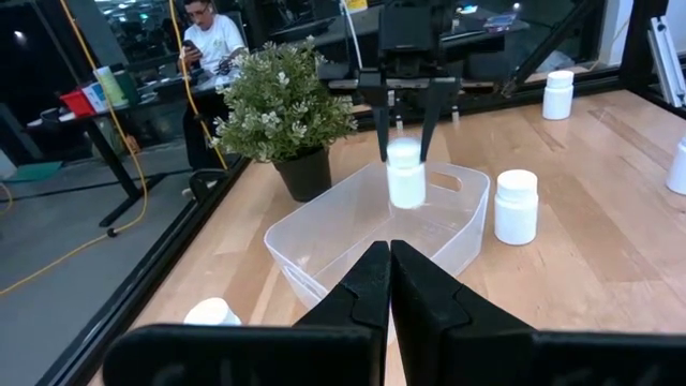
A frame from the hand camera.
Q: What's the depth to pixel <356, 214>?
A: The depth is 41.8cm.
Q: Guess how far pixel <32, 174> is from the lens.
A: Roughly 355.5cm.
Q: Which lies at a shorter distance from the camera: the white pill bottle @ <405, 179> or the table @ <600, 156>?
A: The white pill bottle sits closer.
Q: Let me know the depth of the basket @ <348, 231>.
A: 42.2cm or so.
